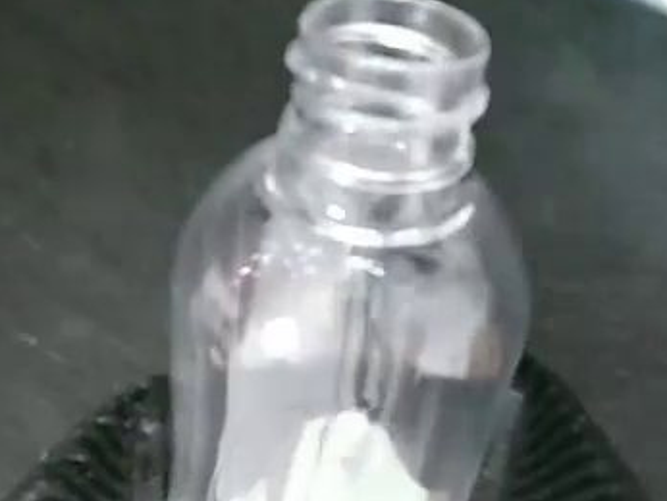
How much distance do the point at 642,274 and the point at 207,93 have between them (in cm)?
6.0

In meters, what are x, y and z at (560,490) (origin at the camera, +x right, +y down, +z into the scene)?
(0.026, 0.028, 0.102)

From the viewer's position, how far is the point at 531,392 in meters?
0.119

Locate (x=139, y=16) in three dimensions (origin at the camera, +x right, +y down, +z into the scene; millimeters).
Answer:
(-23, -27, 103)

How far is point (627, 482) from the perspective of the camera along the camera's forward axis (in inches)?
4.03

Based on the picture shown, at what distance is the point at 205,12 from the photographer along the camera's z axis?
101mm

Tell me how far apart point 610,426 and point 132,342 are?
0.242ft

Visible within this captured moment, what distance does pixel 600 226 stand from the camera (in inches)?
4.30

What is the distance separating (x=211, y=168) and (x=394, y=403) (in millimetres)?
39

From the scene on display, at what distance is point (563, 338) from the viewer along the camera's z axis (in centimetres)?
12.0

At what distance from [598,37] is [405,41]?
21mm

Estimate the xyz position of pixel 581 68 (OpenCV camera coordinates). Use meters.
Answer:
(0.027, -0.020, 0.098)

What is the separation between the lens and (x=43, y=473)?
105mm

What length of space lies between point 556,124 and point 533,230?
1.5 centimetres

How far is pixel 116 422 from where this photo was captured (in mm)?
115

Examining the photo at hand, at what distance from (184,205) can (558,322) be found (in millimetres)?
53

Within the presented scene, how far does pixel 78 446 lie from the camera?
11.0 cm

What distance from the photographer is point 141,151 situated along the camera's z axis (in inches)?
4.49
